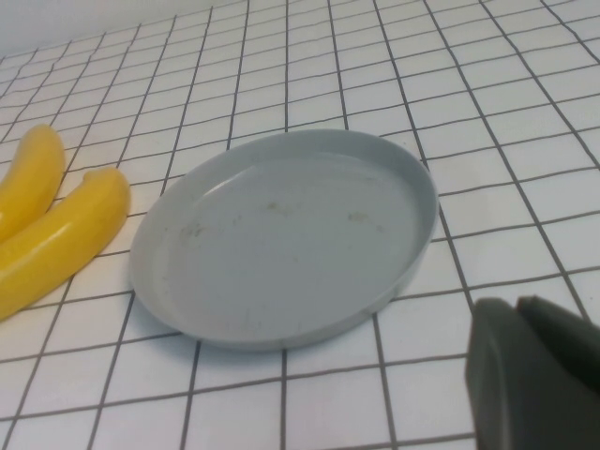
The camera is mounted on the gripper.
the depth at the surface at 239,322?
0.316 meters

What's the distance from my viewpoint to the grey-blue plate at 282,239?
0.359 meters

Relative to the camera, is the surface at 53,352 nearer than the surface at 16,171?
yes

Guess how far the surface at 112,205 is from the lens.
0.397 meters

